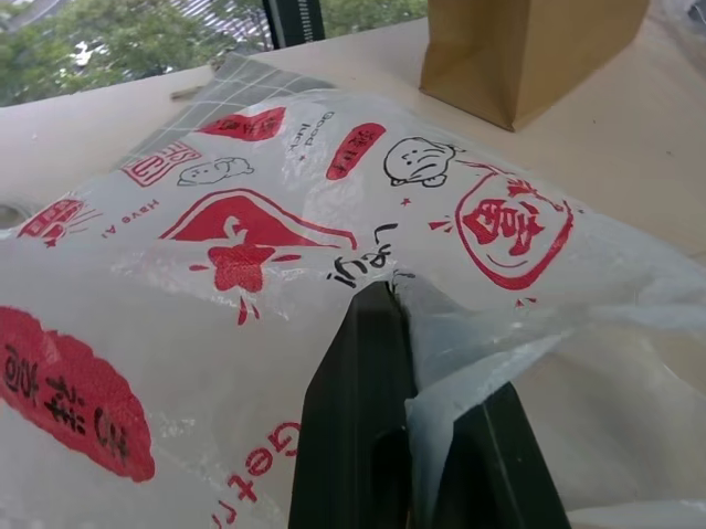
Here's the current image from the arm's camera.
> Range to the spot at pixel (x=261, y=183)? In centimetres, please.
15.7 cm.
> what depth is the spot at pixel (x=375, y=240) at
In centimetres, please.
13.2 cm.
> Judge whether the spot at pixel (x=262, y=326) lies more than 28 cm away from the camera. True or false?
False.
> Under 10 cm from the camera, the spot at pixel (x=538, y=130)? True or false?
False.
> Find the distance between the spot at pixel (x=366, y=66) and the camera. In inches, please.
17.3 in.
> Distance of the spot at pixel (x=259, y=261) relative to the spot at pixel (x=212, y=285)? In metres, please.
0.015 m.
